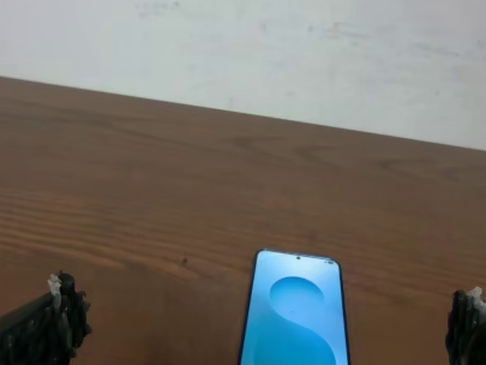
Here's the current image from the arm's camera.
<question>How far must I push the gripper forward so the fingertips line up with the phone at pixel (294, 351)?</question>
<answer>It's 11.5 cm.</answer>
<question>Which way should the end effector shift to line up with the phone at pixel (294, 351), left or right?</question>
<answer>Pretty sure it's right.</answer>
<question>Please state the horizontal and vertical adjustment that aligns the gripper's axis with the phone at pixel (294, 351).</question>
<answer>You'd move 1.8 cm to the right and 14.9 cm down.</answer>
